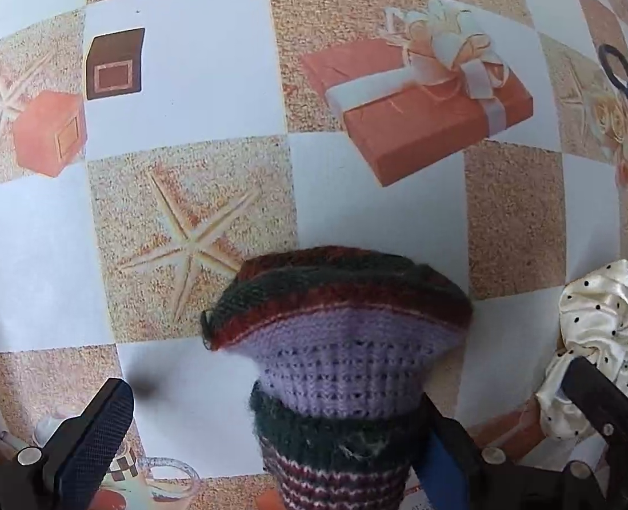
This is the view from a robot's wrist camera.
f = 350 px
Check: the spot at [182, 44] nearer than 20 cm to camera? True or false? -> True
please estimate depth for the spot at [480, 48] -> 12.1 cm
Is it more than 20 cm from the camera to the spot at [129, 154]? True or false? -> False
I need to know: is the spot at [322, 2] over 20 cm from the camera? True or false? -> False
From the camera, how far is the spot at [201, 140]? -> 10.5 cm
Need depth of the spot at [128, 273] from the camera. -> 10.5 cm
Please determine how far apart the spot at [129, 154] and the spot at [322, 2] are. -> 8.9 cm
